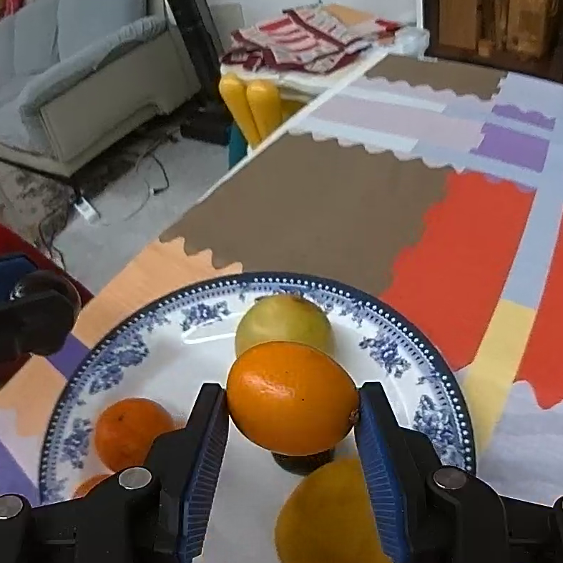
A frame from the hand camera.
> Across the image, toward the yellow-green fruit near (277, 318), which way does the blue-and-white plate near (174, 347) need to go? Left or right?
Right
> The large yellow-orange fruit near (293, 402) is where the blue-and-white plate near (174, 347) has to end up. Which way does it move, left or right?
Right
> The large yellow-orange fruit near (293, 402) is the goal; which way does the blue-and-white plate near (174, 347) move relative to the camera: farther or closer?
Closer
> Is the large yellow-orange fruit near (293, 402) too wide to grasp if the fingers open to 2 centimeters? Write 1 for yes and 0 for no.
1
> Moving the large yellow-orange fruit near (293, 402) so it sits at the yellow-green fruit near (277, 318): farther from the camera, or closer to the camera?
Farther
